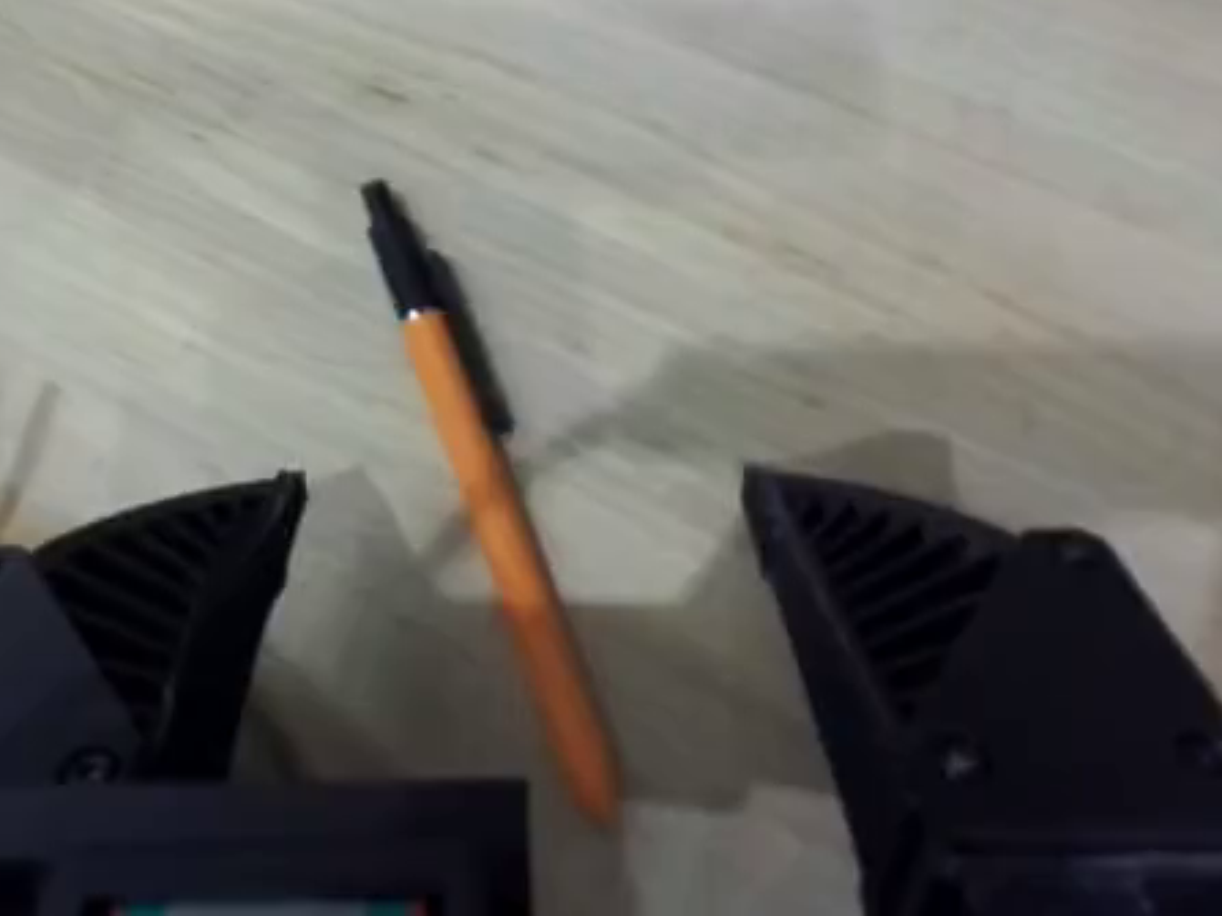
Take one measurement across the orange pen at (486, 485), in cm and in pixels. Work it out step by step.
True span ≈ 14.7 cm
Opposite edges: (379, 182), (606, 824)
Apparent span = sqrt((606 - 379)^2 + (824 - 182)^2) = 681 px
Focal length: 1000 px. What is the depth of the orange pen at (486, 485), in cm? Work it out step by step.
Distance = focal length * true span / apparent span = 1000 * 14.7 / 681 = 21.6 cm
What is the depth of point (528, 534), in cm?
21.4
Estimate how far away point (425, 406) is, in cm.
22.8
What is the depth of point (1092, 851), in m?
0.089
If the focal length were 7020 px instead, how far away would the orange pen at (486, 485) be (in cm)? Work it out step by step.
Distance = focal length * true span / apparent span = 7020 * 14.7 / 681 = 151.5 cm
